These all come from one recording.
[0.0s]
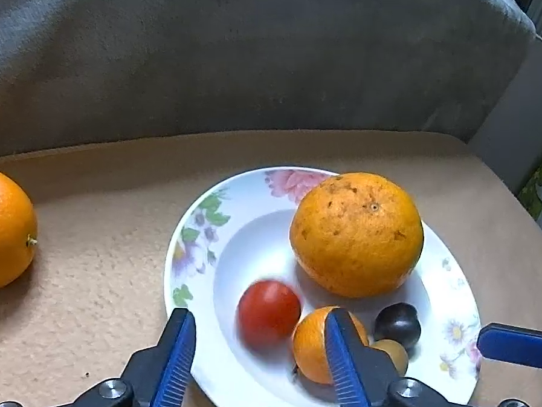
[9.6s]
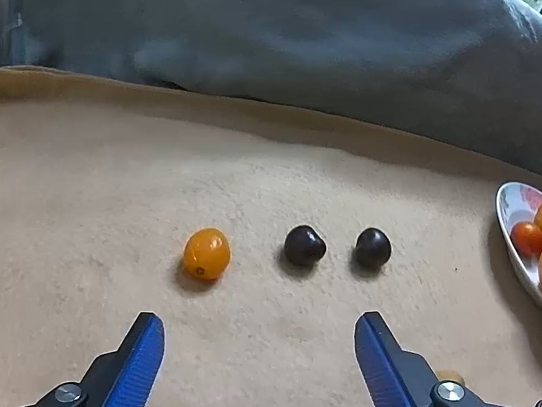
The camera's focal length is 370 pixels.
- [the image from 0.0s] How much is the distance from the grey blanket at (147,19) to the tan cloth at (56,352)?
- Approximately 178 mm.
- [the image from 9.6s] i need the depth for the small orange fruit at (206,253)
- It's roughly 186 mm from the lens.
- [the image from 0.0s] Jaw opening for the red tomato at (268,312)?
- It measures about 30 mm.
